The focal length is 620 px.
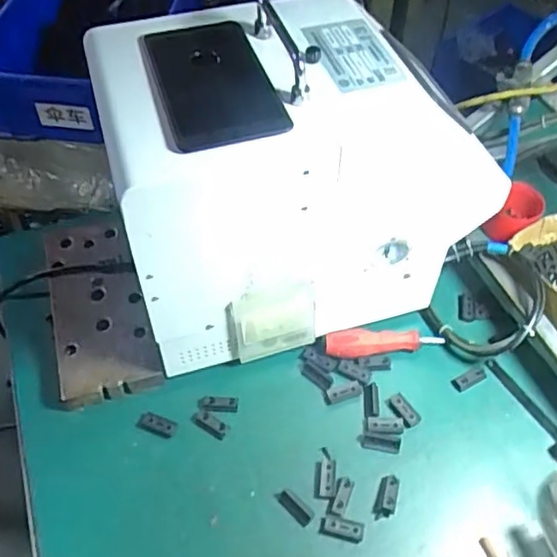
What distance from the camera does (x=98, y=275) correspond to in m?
0.72

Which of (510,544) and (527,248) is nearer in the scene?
(510,544)

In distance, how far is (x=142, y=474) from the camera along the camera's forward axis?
609 millimetres

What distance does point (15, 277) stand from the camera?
0.75 m

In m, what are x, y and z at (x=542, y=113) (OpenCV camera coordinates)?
(0.308, -0.192, 0.719)

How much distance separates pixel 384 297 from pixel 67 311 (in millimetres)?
350

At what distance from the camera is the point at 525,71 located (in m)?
0.74

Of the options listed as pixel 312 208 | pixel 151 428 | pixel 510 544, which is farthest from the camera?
pixel 151 428

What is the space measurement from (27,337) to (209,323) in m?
0.25

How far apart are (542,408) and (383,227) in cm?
25.6

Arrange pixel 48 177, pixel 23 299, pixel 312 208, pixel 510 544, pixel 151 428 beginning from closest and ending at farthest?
pixel 312 208, pixel 510 544, pixel 151 428, pixel 23 299, pixel 48 177

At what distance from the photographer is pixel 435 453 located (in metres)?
0.61

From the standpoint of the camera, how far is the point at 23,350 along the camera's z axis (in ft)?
2.30

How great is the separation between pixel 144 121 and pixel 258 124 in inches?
8.91

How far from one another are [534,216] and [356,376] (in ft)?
1.04

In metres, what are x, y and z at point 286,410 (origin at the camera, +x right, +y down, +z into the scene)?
(0.008, 0.137, 0.648)

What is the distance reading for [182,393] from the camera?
0.65 metres

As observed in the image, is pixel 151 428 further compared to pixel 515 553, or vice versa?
pixel 151 428

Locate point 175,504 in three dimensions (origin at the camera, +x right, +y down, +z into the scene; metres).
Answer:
(-0.097, 0.212, 0.591)

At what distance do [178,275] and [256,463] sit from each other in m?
0.21

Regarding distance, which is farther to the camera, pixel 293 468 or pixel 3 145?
pixel 3 145

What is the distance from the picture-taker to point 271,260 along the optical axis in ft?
1.81

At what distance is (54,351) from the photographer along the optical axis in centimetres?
69.9
